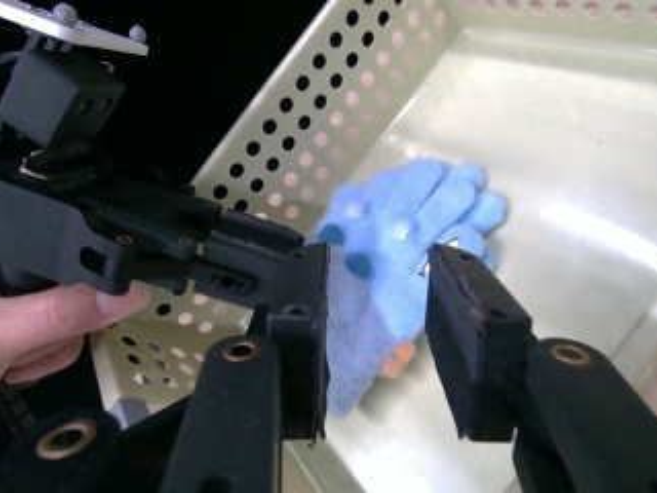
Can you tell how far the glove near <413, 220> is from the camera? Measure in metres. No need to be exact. 0.22
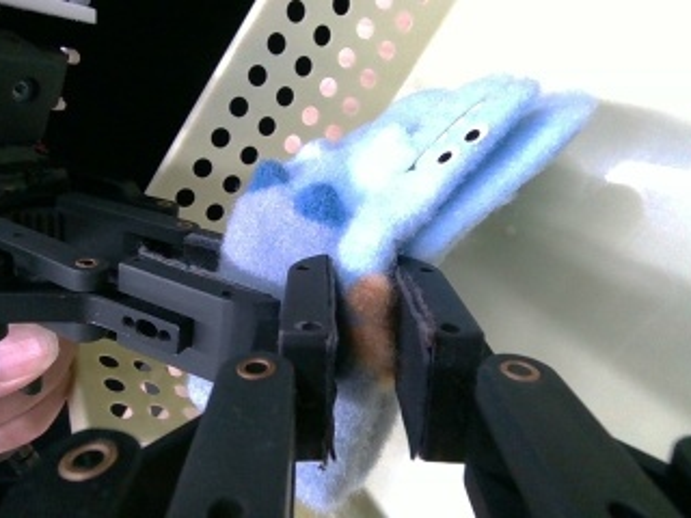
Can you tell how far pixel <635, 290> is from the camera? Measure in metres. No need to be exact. 0.14
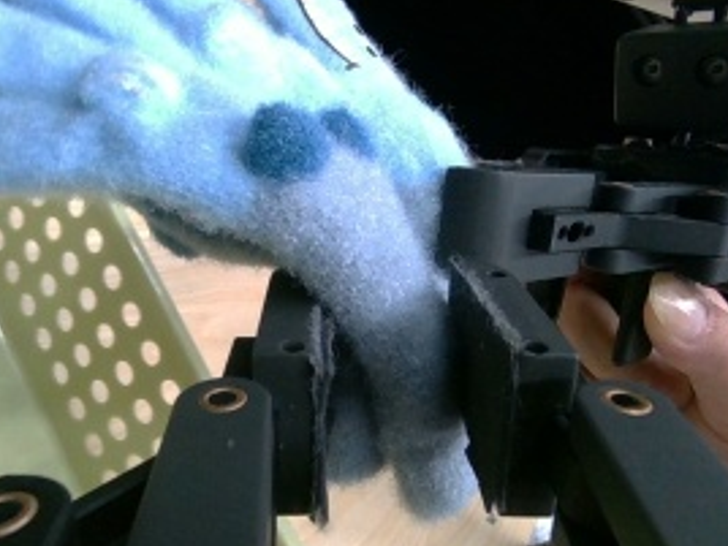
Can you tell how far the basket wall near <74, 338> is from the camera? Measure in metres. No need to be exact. 0.21
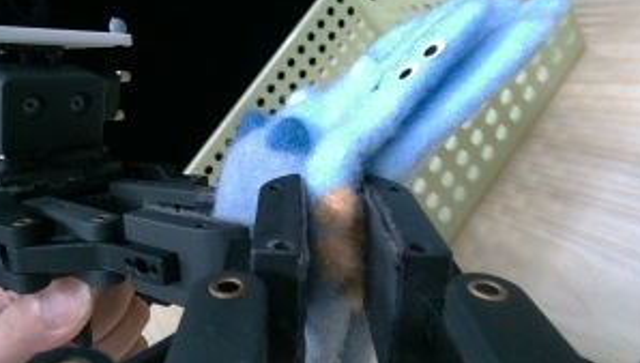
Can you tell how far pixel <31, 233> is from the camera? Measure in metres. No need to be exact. 0.13
